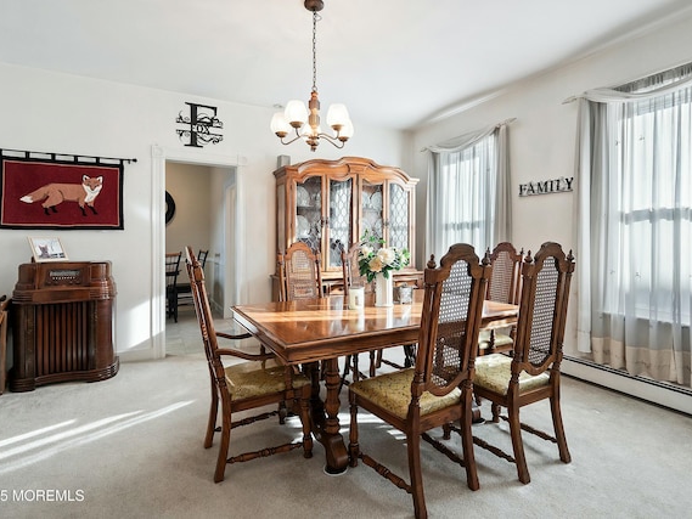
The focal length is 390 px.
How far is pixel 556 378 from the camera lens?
2077 mm

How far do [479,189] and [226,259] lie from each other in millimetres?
3714

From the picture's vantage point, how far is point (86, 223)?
145 inches

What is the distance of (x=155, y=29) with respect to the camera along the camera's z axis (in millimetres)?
2858

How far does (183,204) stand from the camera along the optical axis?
23.8 feet

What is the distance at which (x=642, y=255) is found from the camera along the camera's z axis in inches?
114

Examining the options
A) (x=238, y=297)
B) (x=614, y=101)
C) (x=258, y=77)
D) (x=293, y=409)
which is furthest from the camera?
(x=238, y=297)

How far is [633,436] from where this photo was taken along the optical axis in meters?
2.35

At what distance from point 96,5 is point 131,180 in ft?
5.38

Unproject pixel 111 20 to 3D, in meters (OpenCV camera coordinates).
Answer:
(-1.62, -1.66, 2.74)

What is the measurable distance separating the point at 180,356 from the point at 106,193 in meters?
1.76

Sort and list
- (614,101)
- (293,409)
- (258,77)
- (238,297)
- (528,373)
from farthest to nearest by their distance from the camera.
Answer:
1. (238,297)
2. (258,77)
3. (614,101)
4. (293,409)
5. (528,373)

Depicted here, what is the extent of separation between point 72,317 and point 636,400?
4500mm

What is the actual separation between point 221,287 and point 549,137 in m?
5.07

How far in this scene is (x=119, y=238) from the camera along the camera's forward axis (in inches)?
151

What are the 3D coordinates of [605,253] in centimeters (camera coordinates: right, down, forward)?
(208, -5, 310)

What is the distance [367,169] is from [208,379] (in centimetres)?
277

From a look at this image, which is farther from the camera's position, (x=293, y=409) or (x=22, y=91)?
(x=22, y=91)

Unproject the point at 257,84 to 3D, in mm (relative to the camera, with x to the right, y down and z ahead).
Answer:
(-863, -1704, 3820)

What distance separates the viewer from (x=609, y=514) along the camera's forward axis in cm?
167

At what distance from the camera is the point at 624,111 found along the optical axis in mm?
2987

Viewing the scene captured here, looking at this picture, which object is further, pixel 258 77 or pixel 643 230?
pixel 258 77

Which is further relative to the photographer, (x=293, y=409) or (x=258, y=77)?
(x=258, y=77)
